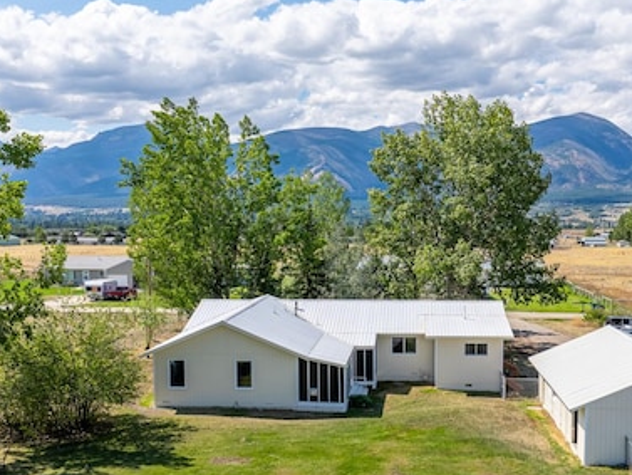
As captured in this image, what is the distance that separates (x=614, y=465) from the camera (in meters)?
22.1

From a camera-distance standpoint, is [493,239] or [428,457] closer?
[428,457]

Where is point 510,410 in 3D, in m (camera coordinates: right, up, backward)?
(8.46, -7.51, -29.54)

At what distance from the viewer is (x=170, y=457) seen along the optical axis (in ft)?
80.0

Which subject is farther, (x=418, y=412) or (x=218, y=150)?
(x=218, y=150)

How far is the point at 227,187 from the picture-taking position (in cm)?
4848

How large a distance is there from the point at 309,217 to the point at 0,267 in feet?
88.3

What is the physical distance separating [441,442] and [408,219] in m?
22.7

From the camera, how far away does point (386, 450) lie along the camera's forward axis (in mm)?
24136

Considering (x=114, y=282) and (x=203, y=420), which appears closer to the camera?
(x=203, y=420)

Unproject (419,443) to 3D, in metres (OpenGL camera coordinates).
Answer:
(3.76, -7.45, -24.80)

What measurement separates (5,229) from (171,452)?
945cm

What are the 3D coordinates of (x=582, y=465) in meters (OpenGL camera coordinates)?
(8.81, -7.54, -22.14)

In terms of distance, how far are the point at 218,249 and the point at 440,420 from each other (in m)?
24.7

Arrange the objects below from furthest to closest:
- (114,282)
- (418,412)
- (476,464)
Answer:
(114,282)
(418,412)
(476,464)

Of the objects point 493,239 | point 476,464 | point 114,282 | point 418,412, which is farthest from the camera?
point 114,282

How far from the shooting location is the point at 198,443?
26.0 meters

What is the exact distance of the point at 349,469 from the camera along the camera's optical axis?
2235cm

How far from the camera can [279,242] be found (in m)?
48.1

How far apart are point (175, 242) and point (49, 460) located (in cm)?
2337

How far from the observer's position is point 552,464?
22.4 m

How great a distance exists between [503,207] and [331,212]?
19622 mm

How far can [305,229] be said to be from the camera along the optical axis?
4952 centimetres
